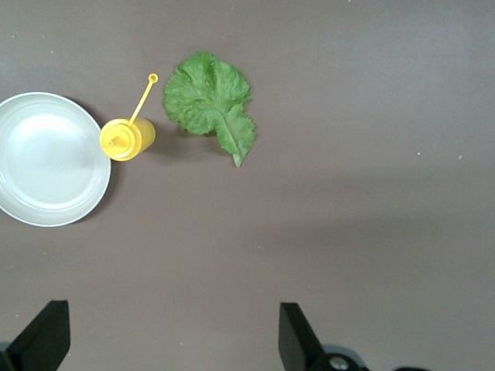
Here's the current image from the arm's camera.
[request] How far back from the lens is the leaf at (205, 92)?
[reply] 51.4 cm
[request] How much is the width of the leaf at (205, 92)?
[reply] 14.2 cm
